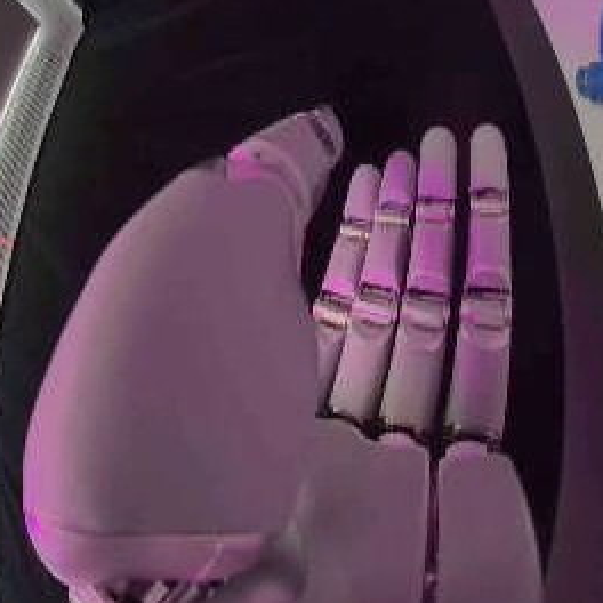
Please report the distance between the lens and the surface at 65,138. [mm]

885 mm

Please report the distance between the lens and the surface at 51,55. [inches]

36.0 in

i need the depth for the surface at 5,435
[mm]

812 mm

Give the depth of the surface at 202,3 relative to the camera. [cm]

74.8 cm

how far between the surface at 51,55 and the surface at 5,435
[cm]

133.8 cm

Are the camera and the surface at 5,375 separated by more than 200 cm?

no

